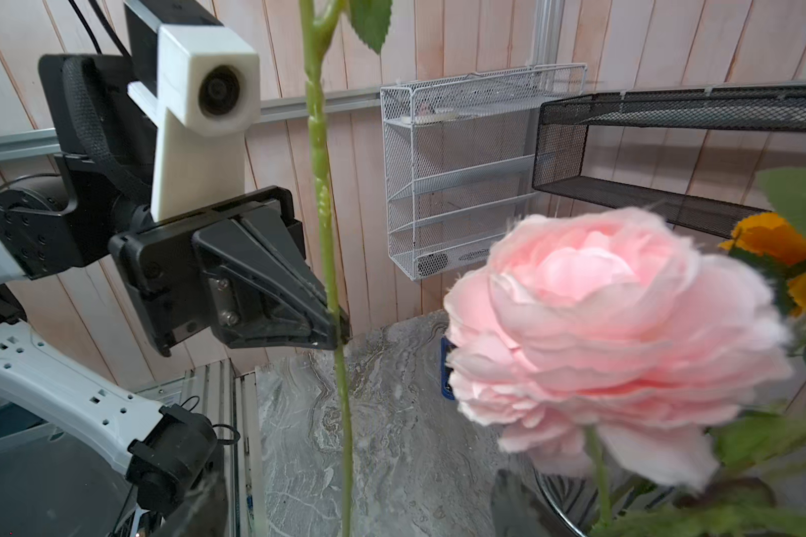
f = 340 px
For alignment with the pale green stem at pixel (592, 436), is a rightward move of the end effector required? Yes.
